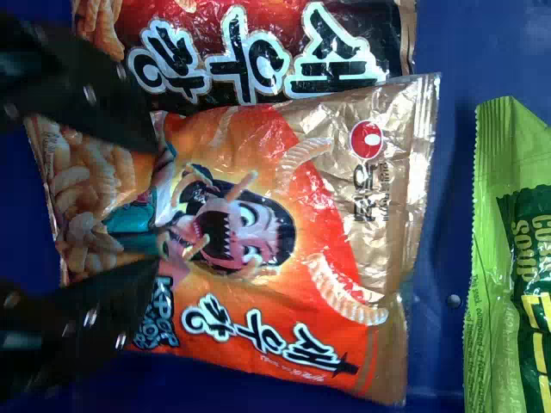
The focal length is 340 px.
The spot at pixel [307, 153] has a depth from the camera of 0.155 metres.
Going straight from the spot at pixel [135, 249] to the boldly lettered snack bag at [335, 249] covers 0.100 metres.
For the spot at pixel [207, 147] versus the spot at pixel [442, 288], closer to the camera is the spot at pixel [207, 147].
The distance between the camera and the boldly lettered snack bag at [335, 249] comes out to 0.162 metres.
